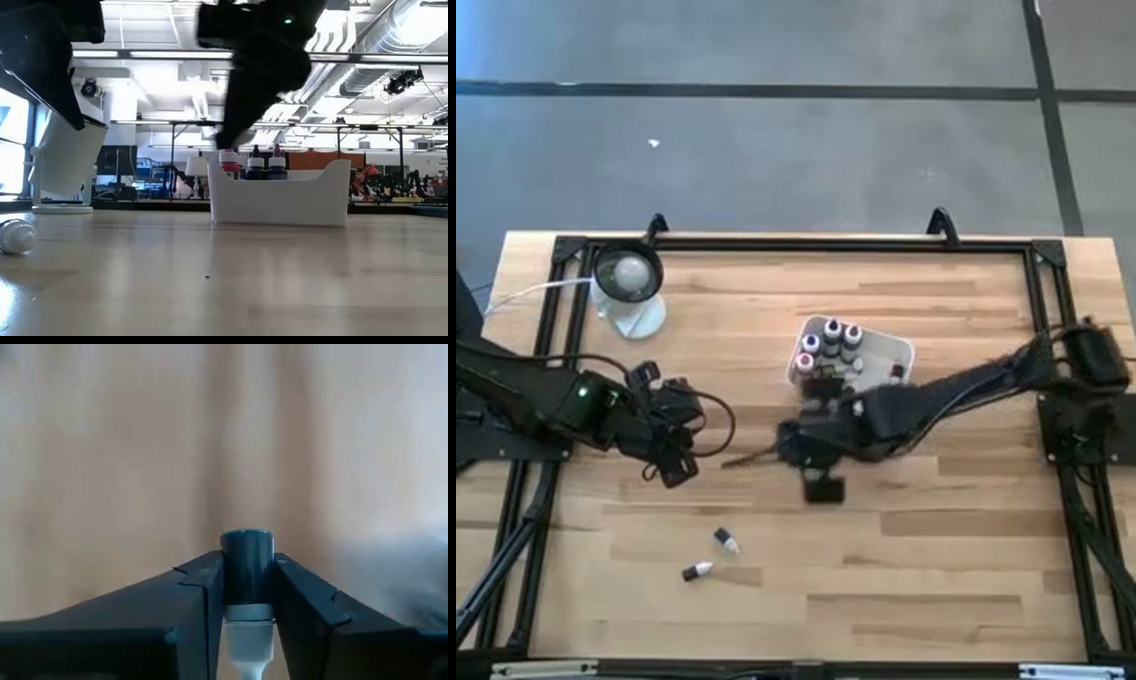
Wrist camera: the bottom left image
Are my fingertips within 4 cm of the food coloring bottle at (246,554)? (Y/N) Y
